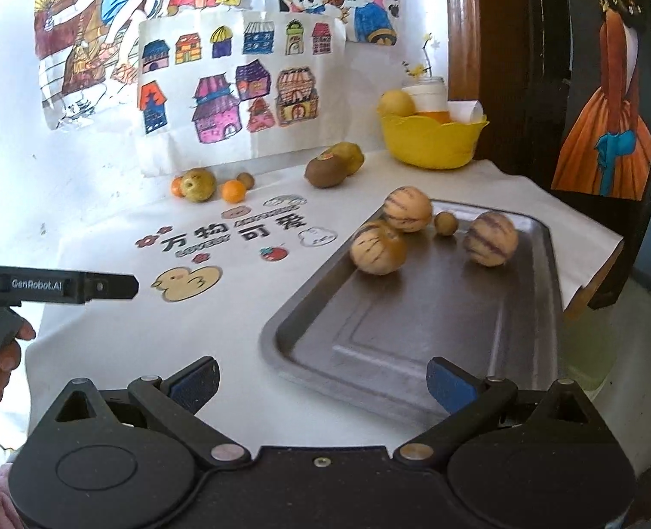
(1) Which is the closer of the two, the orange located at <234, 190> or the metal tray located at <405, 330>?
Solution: metal tray
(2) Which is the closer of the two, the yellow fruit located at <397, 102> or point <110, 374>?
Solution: point <110, 374>
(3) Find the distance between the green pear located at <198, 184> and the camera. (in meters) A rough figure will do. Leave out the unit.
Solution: 0.42
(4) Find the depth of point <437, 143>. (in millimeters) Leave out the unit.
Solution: 473
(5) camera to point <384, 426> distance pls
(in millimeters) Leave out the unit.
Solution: 165
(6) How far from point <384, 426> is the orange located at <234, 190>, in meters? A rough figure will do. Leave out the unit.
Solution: 0.36
